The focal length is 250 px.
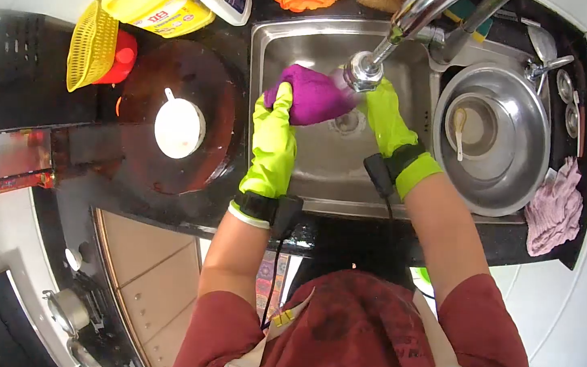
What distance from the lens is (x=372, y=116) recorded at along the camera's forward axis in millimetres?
396

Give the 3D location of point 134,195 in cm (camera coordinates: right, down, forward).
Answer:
(-43.3, 3.8, 57.8)

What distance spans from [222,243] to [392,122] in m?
0.323

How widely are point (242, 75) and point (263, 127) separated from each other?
18.2cm

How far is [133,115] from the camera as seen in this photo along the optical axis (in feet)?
1.691

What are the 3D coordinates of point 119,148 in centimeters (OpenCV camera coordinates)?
(-47.2, -9.3, 55.0)

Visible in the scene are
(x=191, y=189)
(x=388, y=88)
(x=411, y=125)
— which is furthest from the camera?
(x=411, y=125)

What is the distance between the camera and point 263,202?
1.212 feet

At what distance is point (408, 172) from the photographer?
354mm

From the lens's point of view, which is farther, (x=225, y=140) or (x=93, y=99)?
(x=93, y=99)

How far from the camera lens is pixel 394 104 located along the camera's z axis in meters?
0.382

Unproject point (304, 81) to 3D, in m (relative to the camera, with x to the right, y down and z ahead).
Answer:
(0.019, -0.162, 0.373)

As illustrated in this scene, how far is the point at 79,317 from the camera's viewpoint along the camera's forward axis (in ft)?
2.369

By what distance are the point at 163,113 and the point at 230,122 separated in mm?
130

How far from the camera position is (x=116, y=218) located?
178.9 cm

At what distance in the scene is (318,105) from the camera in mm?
394

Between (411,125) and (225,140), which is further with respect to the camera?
(411,125)

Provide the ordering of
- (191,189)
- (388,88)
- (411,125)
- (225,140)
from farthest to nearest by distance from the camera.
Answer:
(411,125) → (191,189) → (225,140) → (388,88)

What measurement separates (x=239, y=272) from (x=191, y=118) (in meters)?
0.270

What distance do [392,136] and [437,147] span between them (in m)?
0.186

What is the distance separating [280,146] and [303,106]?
82 millimetres

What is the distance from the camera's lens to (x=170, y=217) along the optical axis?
0.568 m
